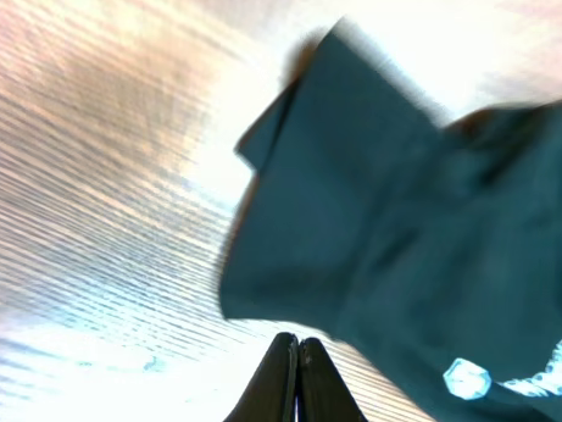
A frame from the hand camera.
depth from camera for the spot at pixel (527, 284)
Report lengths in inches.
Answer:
The spot at pixel (527, 284) sits about 8.9 in away.
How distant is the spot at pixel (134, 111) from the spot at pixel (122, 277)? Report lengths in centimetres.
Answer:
Just about 7.9 cm.
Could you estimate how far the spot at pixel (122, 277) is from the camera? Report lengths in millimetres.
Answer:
Somewhere near 194 mm.
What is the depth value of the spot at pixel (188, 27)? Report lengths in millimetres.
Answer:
I'd estimate 182 mm.
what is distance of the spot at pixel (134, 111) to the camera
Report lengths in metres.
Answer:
0.184 m, roughly.
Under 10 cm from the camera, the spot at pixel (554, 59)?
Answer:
no
